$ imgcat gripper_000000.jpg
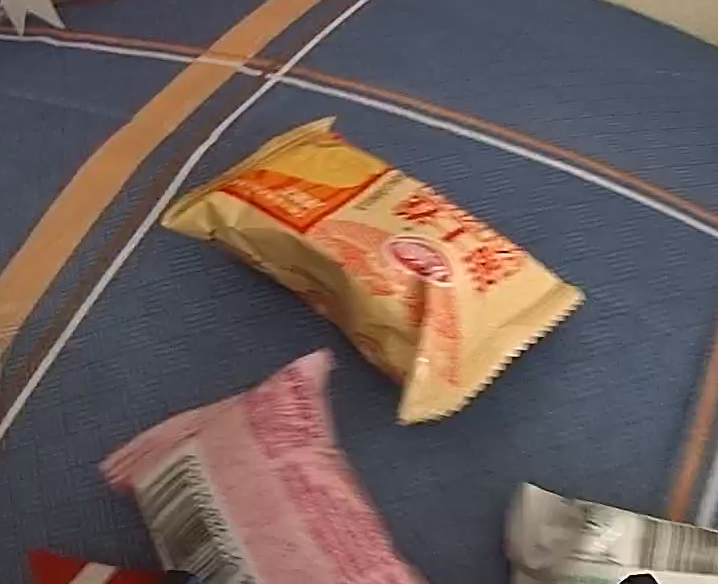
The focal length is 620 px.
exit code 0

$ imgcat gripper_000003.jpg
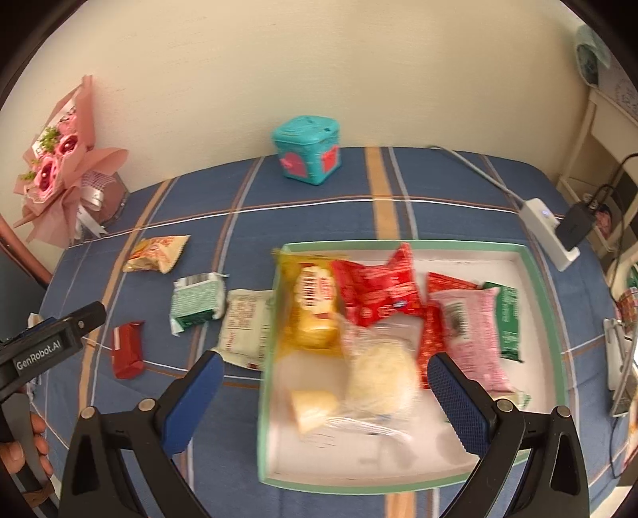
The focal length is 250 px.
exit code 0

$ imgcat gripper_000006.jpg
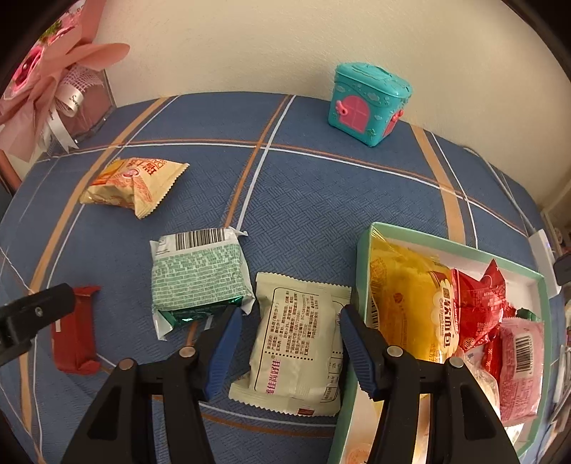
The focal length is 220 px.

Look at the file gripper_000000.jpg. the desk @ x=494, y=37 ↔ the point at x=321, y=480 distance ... 22.4 centimetres
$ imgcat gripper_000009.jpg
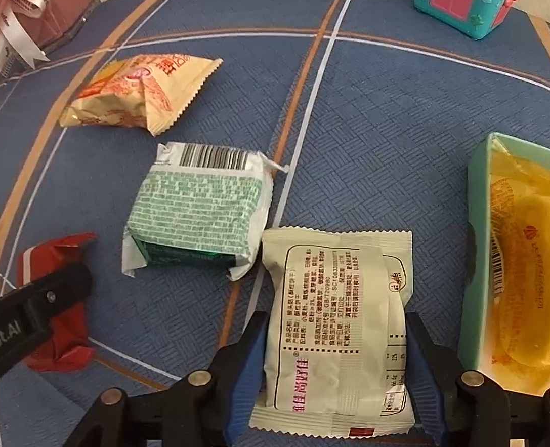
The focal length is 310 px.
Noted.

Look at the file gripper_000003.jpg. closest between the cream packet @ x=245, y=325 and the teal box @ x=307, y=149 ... the cream packet
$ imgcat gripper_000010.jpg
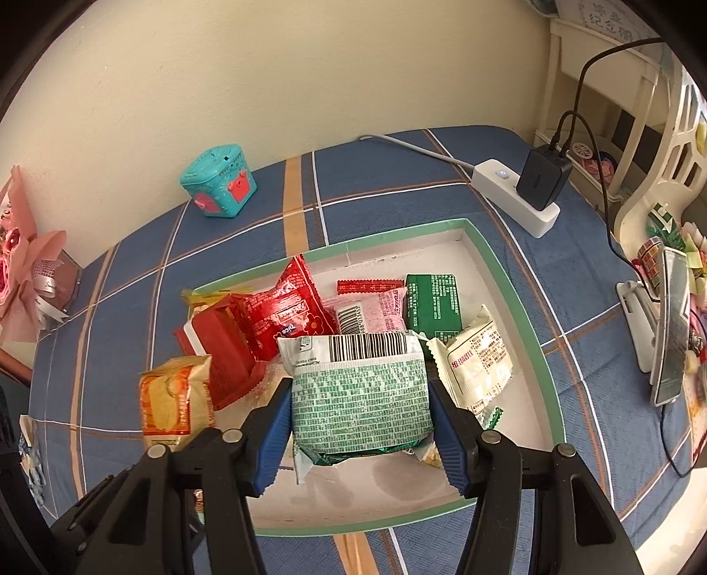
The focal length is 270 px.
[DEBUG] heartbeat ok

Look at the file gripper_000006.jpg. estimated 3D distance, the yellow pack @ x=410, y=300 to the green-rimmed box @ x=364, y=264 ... 3.9 centimetres
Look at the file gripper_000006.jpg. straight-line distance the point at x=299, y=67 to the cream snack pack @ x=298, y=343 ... 33.9 centimetres
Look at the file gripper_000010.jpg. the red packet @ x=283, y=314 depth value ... 20.3 centimetres
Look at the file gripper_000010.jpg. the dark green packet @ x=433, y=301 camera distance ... 20.5 centimetres
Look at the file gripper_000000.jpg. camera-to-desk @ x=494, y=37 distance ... 26.4 centimetres
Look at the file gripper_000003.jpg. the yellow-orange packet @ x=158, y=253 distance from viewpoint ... 26.6 centimetres
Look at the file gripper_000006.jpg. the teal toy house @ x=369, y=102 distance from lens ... 17.7 centimetres
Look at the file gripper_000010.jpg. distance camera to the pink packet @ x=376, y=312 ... 18.3 centimetres
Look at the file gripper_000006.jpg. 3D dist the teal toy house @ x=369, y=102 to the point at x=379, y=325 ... 20.9 centimetres
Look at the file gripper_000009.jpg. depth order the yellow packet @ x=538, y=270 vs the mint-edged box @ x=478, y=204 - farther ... the mint-edged box
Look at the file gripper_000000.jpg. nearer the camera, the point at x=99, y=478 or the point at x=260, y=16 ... the point at x=99, y=478
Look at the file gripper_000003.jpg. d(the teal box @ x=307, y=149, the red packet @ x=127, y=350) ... 34.0 centimetres
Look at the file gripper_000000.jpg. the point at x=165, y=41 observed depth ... 27.4 centimetres
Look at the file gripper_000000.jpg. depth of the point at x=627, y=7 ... 29.3 centimetres
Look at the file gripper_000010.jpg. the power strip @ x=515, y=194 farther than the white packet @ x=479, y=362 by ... 8.8 centimetres
